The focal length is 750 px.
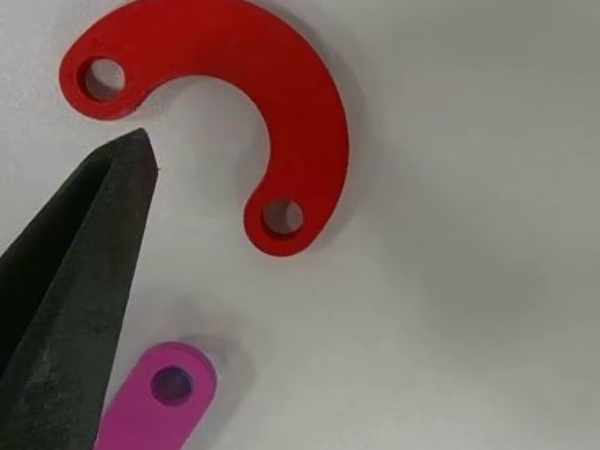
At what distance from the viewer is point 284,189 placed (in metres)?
0.176

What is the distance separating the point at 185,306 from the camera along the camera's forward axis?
19.0 cm

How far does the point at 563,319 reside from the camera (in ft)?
0.621

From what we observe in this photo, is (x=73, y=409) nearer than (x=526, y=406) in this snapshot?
Yes

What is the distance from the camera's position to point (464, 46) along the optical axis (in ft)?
0.573

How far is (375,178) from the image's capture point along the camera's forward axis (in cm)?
18.2

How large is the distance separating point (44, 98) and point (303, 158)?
61mm

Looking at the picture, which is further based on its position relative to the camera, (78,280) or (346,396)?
(346,396)

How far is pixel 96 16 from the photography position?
17.5 centimetres

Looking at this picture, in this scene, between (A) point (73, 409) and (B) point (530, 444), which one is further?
(B) point (530, 444)

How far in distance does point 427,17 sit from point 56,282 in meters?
0.114

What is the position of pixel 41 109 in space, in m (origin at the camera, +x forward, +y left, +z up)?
(0.180, 0.059, 0.027)

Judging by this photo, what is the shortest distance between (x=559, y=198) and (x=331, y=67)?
6.6cm

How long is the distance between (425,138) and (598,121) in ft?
0.144

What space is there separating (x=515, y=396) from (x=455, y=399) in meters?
0.016

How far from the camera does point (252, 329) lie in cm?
19.1

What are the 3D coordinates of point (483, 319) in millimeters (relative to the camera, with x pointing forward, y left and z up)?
(190, -47, -24)

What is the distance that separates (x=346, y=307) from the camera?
0.189m

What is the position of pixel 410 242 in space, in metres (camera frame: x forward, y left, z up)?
(0.185, -0.028, -0.004)

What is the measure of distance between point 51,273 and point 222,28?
0.287ft

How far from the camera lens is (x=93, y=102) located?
0.175 meters
